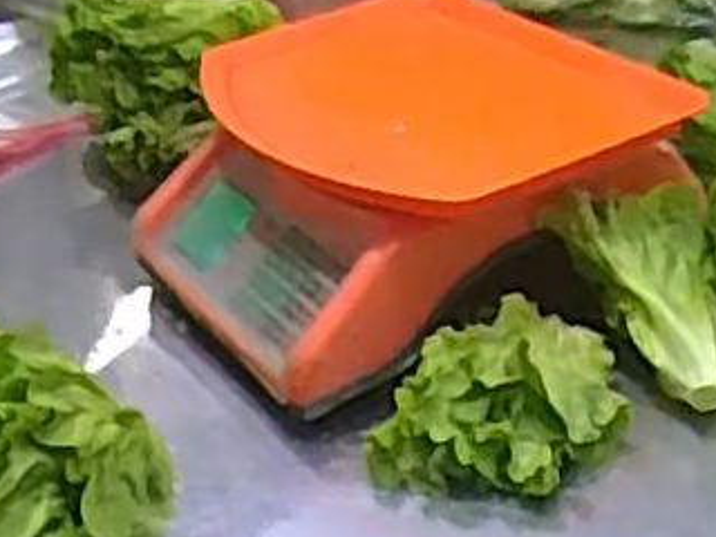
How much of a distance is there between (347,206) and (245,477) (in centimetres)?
16.4

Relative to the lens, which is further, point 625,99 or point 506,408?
point 625,99

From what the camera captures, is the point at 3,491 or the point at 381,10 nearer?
the point at 3,491

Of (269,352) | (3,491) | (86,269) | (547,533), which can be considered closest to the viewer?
(3,491)

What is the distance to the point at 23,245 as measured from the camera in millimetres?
1098

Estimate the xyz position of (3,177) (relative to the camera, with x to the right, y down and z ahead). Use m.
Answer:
(-0.291, -0.075, 1.199)

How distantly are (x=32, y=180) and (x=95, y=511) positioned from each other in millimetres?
601

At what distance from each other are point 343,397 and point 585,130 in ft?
0.820

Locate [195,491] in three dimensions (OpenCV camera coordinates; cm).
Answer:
(-8.2, 11.3, 75.3)

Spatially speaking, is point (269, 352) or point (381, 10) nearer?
point (269, 352)

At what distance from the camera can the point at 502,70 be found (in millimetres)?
944

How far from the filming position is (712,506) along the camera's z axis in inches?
27.60

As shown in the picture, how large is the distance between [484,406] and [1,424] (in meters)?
0.244

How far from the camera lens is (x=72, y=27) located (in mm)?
1144

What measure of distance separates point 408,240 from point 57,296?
32.0 cm

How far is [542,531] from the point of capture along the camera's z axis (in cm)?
71.5

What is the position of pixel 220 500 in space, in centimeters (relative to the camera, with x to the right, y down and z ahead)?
(-7.0, 11.9, 75.9)

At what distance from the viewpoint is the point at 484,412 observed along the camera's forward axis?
2.456ft

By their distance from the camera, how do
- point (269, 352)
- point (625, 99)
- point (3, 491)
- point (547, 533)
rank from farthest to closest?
point (625, 99) > point (269, 352) > point (547, 533) > point (3, 491)

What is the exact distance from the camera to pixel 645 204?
844mm

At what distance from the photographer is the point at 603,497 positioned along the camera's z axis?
0.727 m

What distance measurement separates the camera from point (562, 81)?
92.0 cm
